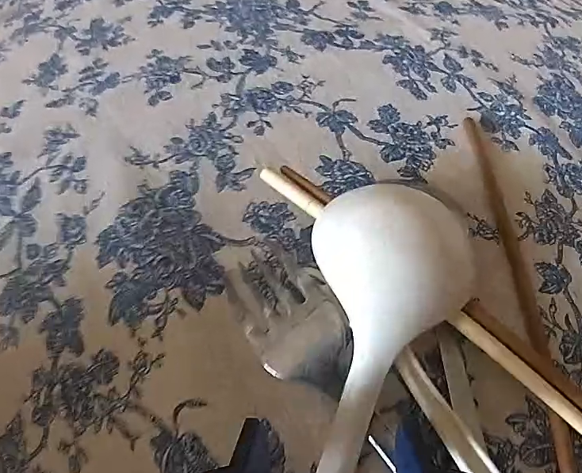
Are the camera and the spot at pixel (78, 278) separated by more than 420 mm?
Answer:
no
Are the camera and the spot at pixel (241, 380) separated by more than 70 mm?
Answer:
yes
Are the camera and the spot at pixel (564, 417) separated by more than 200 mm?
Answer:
no
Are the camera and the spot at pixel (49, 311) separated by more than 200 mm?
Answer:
no
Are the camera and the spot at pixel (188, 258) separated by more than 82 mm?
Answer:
yes
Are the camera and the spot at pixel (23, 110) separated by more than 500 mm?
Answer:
no
